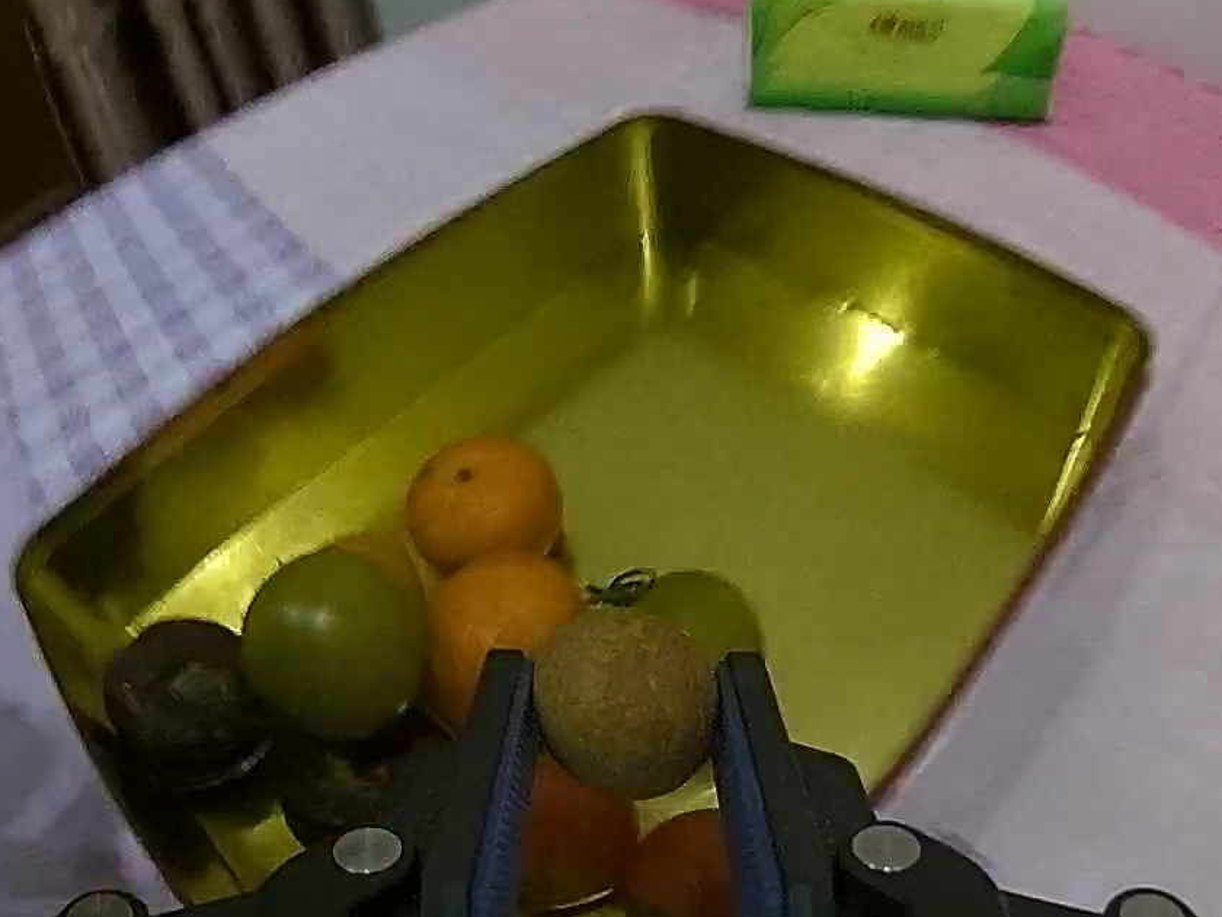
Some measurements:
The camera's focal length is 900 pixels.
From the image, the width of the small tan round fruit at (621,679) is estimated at 22 millimeters.
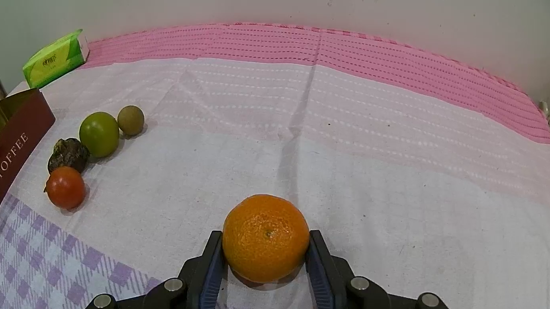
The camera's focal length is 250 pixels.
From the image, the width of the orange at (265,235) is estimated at 40 millimeters.
